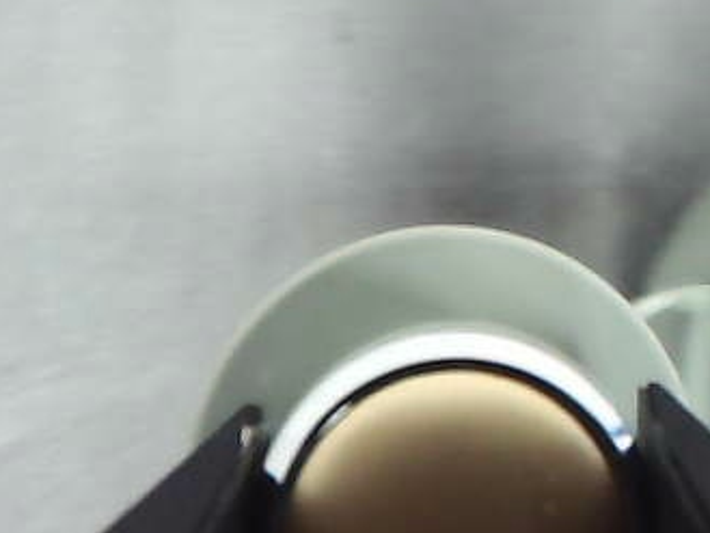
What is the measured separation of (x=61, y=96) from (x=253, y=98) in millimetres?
82

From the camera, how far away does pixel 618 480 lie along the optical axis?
0.10m

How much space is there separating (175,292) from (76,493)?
8.7cm

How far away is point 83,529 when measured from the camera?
0.41 metres

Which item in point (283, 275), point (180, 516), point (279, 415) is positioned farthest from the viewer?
point (283, 275)

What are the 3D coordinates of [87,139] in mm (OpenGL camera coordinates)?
(-114, 55, -436)

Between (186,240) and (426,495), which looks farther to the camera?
(186,240)

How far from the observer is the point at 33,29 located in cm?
44.4

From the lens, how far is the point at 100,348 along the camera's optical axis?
424 mm

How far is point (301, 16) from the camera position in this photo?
43.4cm

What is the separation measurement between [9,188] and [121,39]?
7.9cm

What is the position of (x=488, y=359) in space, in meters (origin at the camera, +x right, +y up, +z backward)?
(0.013, -0.009, -0.099)

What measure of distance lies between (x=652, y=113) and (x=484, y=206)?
8.5cm

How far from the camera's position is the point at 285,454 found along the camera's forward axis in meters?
0.10

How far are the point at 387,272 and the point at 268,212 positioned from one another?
306 millimetres

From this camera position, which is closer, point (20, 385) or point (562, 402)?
point (562, 402)

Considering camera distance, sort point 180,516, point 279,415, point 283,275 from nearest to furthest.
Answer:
point 180,516 < point 279,415 < point 283,275

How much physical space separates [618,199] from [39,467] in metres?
0.26

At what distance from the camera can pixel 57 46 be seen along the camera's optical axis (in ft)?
1.45

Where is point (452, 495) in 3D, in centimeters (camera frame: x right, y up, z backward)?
(0.9, -2.2, -9.6)

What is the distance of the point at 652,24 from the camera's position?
0.42 meters

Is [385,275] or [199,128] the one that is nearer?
[385,275]

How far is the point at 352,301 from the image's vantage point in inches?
4.74
